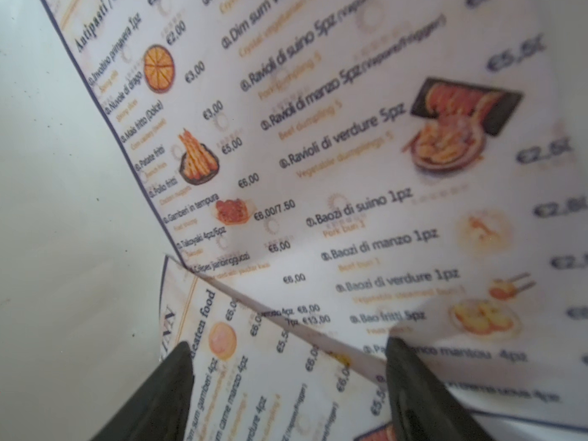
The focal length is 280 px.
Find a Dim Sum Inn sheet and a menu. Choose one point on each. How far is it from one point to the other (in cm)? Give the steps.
Dim Sum Inn sheet: at (323, 93), depth ≈ 7.5 cm
Menu: at (276, 397), depth ≈ 11.8 cm
Gap in the image plane ≈ 10.5 cm
Depth gap = 11.8 - 7.5 = 4.3 cm
Total distance = √(gap in the image plane² + depth gap²) = √(10.5² + 4.3²) = 11.3 cm
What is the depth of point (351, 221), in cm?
8.4
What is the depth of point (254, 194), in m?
0.10
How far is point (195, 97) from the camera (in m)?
0.10
